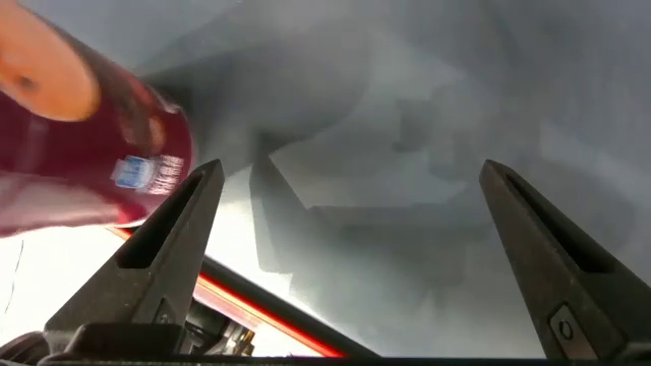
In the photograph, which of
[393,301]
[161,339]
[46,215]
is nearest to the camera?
[161,339]

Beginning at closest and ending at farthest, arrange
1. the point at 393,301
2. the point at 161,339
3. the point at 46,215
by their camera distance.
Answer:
the point at 161,339 → the point at 46,215 → the point at 393,301

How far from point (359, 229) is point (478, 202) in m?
0.06

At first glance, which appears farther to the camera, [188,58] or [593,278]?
[188,58]

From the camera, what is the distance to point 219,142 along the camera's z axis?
156 millimetres

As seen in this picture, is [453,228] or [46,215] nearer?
[46,215]

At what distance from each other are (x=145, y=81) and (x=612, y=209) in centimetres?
23.1

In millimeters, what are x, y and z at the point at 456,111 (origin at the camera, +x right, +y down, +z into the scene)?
(63, -35, 159)

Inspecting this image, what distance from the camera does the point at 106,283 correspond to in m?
0.07

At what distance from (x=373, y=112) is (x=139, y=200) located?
0.356 feet

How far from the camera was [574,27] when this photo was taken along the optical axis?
6.43 inches

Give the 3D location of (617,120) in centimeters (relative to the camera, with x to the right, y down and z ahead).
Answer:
(14.2, -3.1, 16.1)

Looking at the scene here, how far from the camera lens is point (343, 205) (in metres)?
0.15

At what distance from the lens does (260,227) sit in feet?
0.51

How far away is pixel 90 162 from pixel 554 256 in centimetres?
13.2

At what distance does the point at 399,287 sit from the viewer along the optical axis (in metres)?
0.15

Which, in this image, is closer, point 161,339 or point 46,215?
point 161,339

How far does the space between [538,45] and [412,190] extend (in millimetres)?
96

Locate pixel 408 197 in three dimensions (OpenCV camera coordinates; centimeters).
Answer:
(3.9, 0.6, 15.6)

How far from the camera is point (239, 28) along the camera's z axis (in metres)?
0.16

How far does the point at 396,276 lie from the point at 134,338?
0.12 meters

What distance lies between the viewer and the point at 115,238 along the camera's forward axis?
0.540ft

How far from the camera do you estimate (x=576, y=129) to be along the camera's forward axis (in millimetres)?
160
